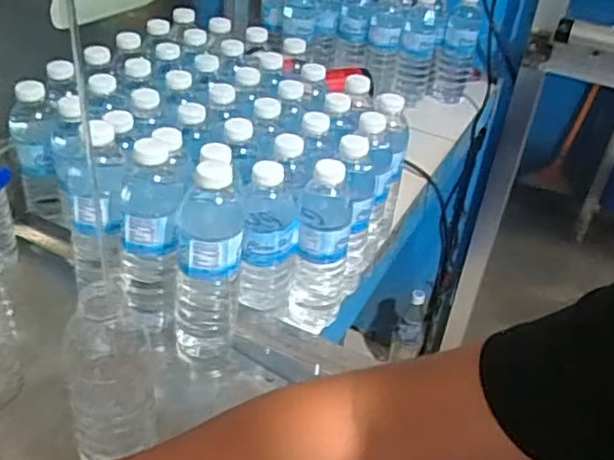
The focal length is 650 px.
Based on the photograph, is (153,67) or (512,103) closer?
(153,67)

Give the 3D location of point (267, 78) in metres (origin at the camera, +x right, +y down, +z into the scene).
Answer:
(-0.052, -0.198, 0.856)

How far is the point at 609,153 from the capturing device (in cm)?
219.5

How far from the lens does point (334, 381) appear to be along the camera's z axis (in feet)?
1.291

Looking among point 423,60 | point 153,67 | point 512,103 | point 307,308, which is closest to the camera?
point 307,308

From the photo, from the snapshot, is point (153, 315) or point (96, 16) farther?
point (96, 16)

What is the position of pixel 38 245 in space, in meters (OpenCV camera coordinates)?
(-0.323, 0.018, 0.788)

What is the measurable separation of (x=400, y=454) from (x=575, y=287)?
6.899ft

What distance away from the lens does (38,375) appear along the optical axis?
0.660 metres

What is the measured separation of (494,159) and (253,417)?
121.4cm

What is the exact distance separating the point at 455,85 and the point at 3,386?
37.84 inches

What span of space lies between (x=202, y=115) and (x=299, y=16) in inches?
21.30

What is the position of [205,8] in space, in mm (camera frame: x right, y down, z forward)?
(-199, -436, 1288)

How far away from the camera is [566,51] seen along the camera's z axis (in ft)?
3.855

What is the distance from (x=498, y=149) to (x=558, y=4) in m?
0.342

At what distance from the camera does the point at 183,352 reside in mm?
660

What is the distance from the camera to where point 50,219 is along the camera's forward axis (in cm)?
81.3

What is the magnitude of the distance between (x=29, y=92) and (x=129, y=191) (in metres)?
0.203

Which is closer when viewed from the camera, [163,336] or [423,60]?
[163,336]

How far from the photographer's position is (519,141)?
4.795 feet

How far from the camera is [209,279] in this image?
0.602 metres

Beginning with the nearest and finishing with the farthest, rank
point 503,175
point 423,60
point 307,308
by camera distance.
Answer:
point 307,308
point 423,60
point 503,175

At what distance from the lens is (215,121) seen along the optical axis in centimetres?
79.9
